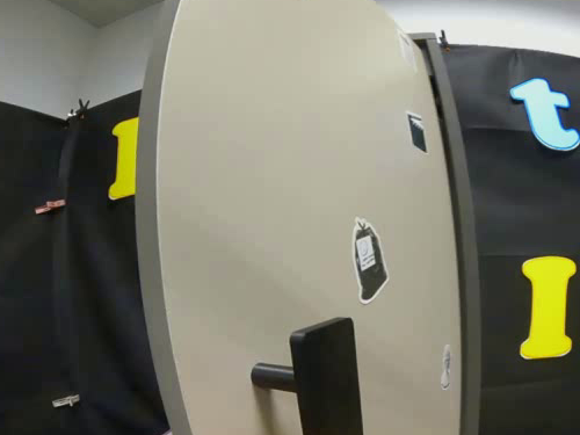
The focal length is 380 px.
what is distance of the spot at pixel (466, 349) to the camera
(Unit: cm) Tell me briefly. From the viewpoint of this photo, the spot at pixel (466, 349) is 33.8cm away.
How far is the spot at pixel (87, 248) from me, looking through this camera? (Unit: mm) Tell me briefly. Measured from the camera, the spot at pixel (87, 248) is 993mm away.
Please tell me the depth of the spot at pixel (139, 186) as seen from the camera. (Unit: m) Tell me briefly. The estimated depth of the spot at pixel (139, 186) from the camera is 0.118m.
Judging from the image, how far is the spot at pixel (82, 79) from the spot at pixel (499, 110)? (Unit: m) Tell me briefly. The distance separating the spot at pixel (82, 79) and the spot at pixel (499, 110) is roughly 1.383m.
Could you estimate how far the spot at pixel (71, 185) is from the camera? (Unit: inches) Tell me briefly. From where the picture was taken, the spot at pixel (71, 185) is about 41.7in away.
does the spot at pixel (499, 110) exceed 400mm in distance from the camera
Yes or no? Yes.
